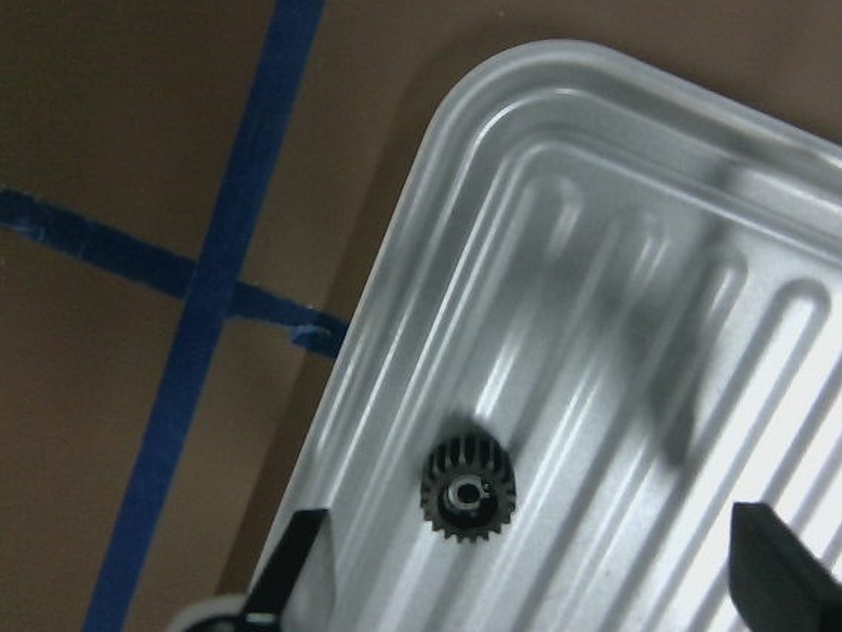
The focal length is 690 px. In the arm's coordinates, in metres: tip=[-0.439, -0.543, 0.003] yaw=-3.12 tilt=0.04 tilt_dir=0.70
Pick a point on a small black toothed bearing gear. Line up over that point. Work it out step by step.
Small black toothed bearing gear: pixel (468, 484)
Going straight down, the gripper lands at: (527, 522)
Offset right in the picture ≈ -0.013 m
Offset up in the picture ≈ 0.014 m
Picture right, in the arm's axes = (cos(yaw), sin(yaw)) = (cos(-3.12), sin(-3.12)) = (-1.000, -0.022)
Picture up, in the arm's axes = (-sin(yaw), cos(yaw)) = (0.022, -1.000)
Move = offset right × picture right + offset up × picture up = -0.013 × (-1.000, -0.022) + 0.014 × (0.022, -1.000) = (0.013, -0.014) m
Target = tip + move = (-0.439, -0.543) + (0.013, -0.014) = (-0.426, -0.557) m
Length of the move = √(0.013² + (-0.014)²) = 0.019 m
Already lined up (within 0.02 m)? 0.019 < 0.02, so yes
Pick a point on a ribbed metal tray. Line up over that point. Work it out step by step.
Ribbed metal tray: pixel (678, 298)
Going straight down, the gripper lands at: (527, 522)
Offset right in the picture ≈ 0.034 m
Offset up in the picture ≈ 0.053 m
Picture right, in the arm's axes = (cos(yaw), sin(yaw)) = (cos(-3.12), sin(-3.12)) = (-1.000, -0.022)
Picture up, in the arm's axes = (-sin(yaw), cos(yaw)) = (0.022, -1.000)
Move = offset right × picture right + offset up × picture up = 0.034 × (-1.000, -0.022) + 0.053 × (0.022, -1.000) = (-0.033, -0.054) m
Target = tip + move = (-0.439, -0.543) + (-0.033, -0.054) = (-0.472, -0.597) m
Length of the move = √((-0.033)² + (-0.054)²) = 0.063 m
Already lined up (within 0.02 m)? 0.063 ≥ 0.02, so no
